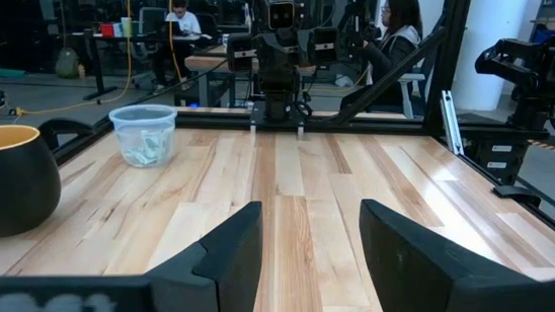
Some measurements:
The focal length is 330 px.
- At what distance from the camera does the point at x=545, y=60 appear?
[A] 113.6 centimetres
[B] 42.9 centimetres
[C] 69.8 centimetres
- C
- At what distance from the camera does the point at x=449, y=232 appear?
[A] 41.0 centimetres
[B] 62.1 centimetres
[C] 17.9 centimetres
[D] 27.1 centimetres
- A
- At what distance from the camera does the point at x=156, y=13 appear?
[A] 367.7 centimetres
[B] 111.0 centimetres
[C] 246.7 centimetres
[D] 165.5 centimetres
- A
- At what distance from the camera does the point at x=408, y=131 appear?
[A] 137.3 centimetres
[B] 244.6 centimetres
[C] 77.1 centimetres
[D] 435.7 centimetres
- C
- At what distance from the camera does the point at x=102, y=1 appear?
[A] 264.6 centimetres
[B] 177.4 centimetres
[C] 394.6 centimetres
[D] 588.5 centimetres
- C
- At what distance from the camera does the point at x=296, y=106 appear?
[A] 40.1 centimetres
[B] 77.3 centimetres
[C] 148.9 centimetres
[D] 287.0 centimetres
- B
